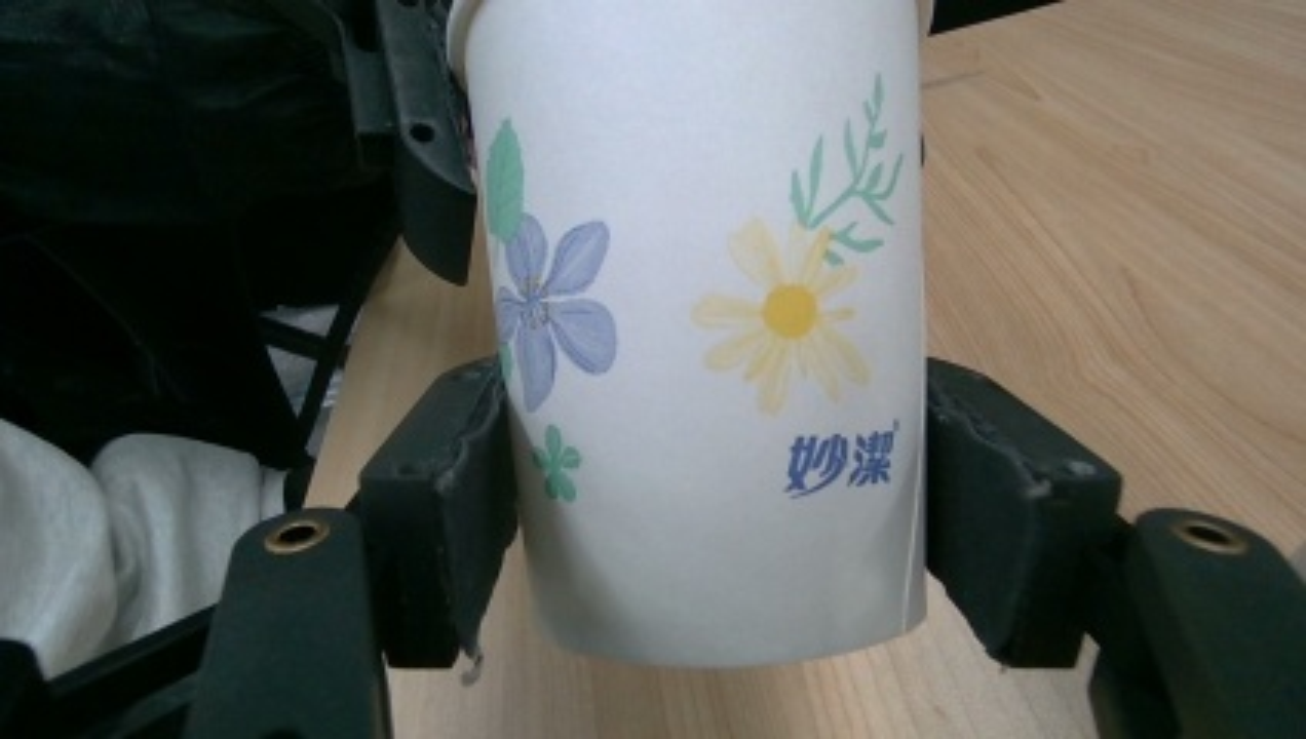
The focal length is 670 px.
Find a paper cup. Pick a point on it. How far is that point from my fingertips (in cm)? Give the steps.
Where the fingertips would meet: pixel (704, 408), depth ≈ 11.2 cm
Paper cup: pixel (694, 127), depth ≈ 6.5 cm
Forward = object depth − fingertip depth = 6.5 − 11.2 = -4.7 cm
Right of the fingertips ≈ -0.5 cm
Down from the fingertips ≈ -3.0 cm
Straight-line distance = √(forward² + right² + down²) = √((-4.7)² + (-0.5)² + (-3.0)²) = 5.6 cm
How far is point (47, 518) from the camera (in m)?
0.258
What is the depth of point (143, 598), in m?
0.260
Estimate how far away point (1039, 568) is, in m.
0.067
